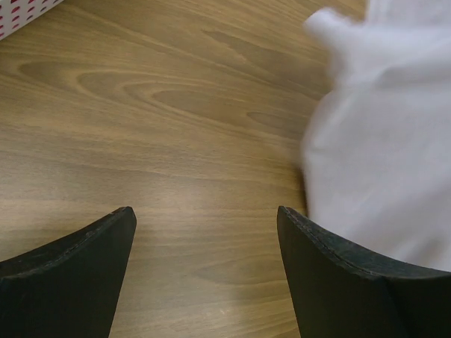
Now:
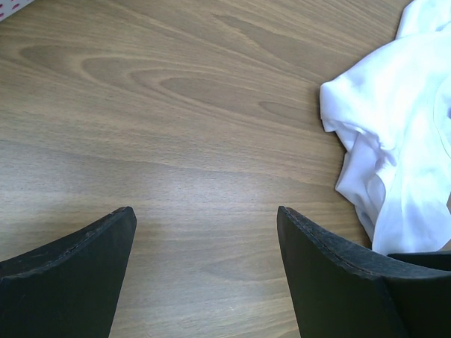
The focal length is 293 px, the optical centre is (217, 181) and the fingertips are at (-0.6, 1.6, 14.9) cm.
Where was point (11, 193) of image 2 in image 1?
[9, 201]
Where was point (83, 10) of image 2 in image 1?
[78, 28]
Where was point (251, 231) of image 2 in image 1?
[240, 236]
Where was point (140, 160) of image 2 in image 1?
[132, 169]
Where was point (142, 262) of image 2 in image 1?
[134, 267]
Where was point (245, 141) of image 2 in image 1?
[234, 150]
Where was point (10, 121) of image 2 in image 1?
[8, 133]
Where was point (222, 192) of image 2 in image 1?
[212, 199]
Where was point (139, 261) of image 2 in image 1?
[132, 266]
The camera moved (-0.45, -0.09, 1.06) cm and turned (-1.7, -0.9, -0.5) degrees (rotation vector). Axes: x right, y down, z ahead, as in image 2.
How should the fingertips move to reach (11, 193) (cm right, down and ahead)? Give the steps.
Match in image 1: (9, 201)
Lens distortion: small
Without the rotation = (9, 201) rotated by (1.7, 0.9, 0.5) degrees = (16, 190)
Shift in x = 16 - 11 = 5 px, too small to triangulate
Estimated depth ~ 17.3 cm
Right of the camera ~ -12.3 cm
Down from the camera ~ 0.8 cm
From the fingertips = (right, down, depth) - fingertips = (-12.3, 0.8, 17.3) - (-0.6, 1.6, 14.9) = (-11.7, -0.8, 2.4) cm
Between the fingers? no
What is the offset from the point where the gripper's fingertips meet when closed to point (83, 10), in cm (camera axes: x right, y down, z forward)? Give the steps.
Match in image 1: (78, 28)
Lens distortion: small
Without the rotation = (78, 28) rotated by (1.7, 0.9, 0.5) degrees = (83, 17)
Shift in y = 17 - 10 = 7 px, too small to triangulate
Estimated depth ~ 20.4 cm
Right of the camera ~ -9.5 cm
Down from the camera ~ -12.0 cm
From the fingertips = (right, down, depth) - fingertips = (-9.5, -12.0, 20.4) - (-0.6, 1.6, 14.9) = (-8.9, -13.6, 5.5) cm
Between the fingers? no
